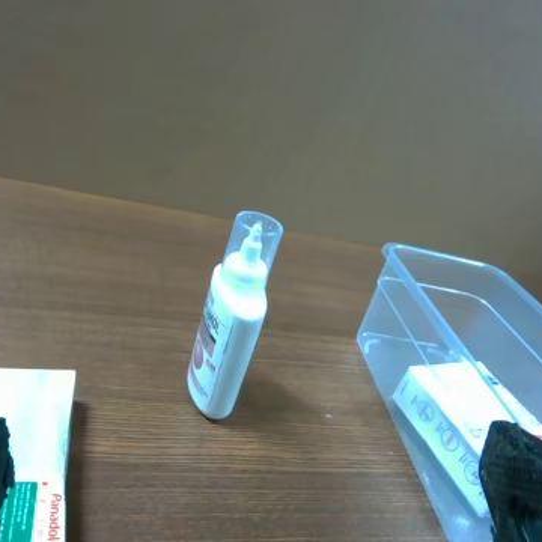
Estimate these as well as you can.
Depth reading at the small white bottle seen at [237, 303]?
From the viewpoint of this photo, the small white bottle seen at [237, 303] is 28.8 centimeters away.

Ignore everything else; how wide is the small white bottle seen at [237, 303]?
From the image, the width of the small white bottle seen at [237, 303] is estimated at 3.8 centimeters.

